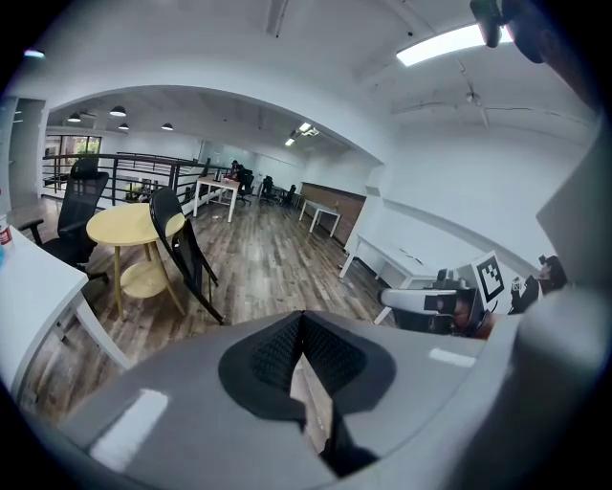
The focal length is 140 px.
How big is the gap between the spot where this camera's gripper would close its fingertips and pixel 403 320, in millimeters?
158

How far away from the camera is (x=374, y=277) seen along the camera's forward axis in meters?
2.651

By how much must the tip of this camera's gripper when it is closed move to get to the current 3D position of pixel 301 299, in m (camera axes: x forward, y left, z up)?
(1.423, 0.008, -0.591)

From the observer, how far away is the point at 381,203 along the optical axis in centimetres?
268.9

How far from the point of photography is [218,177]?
242.0 cm

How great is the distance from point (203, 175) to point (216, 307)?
3425 mm

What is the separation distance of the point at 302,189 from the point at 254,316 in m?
6.648

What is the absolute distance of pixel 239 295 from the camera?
4.174ft

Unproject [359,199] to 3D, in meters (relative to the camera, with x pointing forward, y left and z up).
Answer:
(3.467, -1.469, 1.068)

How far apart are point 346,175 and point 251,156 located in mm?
4540

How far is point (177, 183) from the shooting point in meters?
1.804

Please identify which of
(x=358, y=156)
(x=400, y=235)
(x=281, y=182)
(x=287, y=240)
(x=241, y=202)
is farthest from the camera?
(x=281, y=182)

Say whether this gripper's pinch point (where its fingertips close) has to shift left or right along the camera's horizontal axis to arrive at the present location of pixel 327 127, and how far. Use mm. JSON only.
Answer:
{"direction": "right", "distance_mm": 400}

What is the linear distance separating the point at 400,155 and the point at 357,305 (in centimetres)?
287.4

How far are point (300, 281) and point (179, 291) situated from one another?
4.387 ft

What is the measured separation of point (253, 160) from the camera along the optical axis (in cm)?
597.9

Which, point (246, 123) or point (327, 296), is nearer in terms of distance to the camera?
point (327, 296)

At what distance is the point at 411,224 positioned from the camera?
82.74 inches

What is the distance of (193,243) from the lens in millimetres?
957

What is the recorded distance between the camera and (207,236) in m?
1.985

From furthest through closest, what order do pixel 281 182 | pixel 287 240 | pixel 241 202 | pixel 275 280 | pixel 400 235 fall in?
pixel 281 182 → pixel 241 202 → pixel 287 240 → pixel 400 235 → pixel 275 280

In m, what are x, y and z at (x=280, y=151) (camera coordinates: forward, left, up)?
(5.921, 0.956, 4.085)

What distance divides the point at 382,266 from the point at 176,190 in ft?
12.713

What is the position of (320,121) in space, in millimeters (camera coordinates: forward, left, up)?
(1844, -298, 1866)

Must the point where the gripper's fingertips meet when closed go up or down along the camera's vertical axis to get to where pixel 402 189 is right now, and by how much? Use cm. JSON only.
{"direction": "up", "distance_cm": 98.7}

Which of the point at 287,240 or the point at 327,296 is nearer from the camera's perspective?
the point at 327,296

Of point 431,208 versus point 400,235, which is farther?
point 400,235
